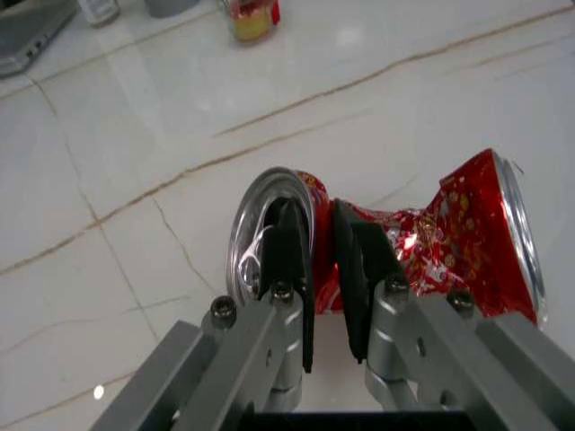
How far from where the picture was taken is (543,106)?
0.705 feet

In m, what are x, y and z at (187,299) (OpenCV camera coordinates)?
(-0.065, 0.042, 0.193)

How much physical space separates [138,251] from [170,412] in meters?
0.180

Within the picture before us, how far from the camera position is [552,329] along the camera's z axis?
14.3 cm

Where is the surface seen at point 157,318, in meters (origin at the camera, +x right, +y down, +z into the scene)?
(-0.084, 0.051, 0.191)

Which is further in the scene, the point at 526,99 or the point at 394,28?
the point at 394,28

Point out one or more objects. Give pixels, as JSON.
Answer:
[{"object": "crushed can", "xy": [394, 243]}]

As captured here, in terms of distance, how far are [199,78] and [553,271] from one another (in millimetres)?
334

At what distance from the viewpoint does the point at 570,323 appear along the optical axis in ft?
0.470

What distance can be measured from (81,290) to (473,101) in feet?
1.059

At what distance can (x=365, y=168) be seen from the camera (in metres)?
0.219

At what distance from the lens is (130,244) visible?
228mm

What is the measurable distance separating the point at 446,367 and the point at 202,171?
0.225 m

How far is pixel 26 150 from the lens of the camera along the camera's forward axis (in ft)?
1.095

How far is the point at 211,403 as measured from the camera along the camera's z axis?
0.059 meters

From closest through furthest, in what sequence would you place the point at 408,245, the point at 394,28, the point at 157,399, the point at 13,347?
the point at 157,399 → the point at 408,245 → the point at 13,347 → the point at 394,28

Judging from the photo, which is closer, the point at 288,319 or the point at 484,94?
the point at 288,319

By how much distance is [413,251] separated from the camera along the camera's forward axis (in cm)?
13.4
